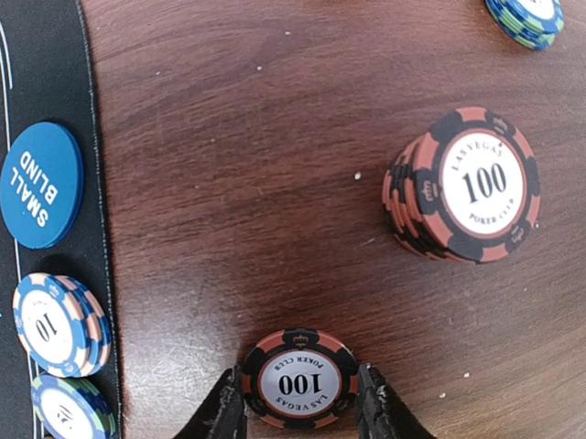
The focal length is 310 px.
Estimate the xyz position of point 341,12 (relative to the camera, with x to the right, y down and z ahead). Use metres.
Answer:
(0.016, -0.074, 0.094)

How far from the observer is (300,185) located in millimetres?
95

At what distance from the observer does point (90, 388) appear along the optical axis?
8.8 cm

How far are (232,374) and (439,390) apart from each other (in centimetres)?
7.6

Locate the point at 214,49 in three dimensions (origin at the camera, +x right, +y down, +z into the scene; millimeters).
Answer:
(-29, -58, 94)

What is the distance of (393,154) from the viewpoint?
0.10 metres

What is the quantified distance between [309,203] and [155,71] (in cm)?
7.2

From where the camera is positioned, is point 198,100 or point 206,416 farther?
point 198,100

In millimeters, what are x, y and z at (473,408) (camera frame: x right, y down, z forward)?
(72, 78, 96)

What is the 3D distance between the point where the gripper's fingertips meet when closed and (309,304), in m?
0.03

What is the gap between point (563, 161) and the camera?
95 mm

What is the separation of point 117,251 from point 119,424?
2.93 inches

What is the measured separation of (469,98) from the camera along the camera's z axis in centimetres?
9.5

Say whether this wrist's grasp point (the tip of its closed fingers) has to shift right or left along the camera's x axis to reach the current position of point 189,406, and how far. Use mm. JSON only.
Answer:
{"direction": "left", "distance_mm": 41}

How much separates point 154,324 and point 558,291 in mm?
159

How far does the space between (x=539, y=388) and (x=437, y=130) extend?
0.13 m

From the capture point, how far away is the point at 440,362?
0.10 meters

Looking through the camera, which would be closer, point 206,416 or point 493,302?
point 206,416

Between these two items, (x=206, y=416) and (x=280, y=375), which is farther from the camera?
(x=280, y=375)

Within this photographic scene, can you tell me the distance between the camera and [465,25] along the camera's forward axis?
0.10 m

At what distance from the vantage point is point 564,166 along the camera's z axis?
3.75 inches

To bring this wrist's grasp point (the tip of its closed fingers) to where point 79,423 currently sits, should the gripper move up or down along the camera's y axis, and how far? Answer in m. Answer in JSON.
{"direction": "down", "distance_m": 0.026}

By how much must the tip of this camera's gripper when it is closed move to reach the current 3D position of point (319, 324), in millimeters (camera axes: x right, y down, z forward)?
(5, -20, 3)

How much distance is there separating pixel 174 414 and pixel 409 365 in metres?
0.09

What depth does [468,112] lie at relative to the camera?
0.222ft
